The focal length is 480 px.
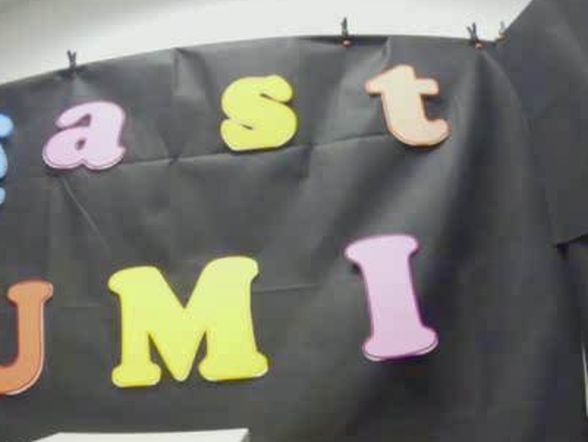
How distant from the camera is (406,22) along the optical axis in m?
1.444

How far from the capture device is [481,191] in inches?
43.27

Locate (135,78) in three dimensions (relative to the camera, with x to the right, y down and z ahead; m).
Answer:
(-0.429, -0.465, 1.215)

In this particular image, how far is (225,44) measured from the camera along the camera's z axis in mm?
1265

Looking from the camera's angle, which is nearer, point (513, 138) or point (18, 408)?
point (18, 408)

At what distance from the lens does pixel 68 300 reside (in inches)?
38.98

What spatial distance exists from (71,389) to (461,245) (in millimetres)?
965

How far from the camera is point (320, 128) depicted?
117.8cm

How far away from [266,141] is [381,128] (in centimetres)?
29.3

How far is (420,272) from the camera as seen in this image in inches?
39.52

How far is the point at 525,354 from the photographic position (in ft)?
3.066

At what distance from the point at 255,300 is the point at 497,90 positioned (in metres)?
0.928

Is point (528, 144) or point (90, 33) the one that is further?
point (90, 33)

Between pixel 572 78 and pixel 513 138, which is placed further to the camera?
pixel 513 138

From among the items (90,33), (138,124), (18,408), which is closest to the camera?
(18,408)

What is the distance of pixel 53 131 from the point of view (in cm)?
114.8

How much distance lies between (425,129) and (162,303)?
0.802 m

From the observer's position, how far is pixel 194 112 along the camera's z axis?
1.179m

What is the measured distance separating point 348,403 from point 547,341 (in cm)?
49.1

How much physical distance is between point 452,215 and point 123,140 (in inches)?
32.66

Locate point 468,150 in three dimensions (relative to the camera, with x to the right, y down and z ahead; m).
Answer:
(0.431, -0.213, 1.120)

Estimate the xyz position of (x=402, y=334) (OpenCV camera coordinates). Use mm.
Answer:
(230, 263, 945)

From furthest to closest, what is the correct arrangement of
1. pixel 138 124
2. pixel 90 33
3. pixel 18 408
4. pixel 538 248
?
1. pixel 90 33
2. pixel 138 124
3. pixel 538 248
4. pixel 18 408
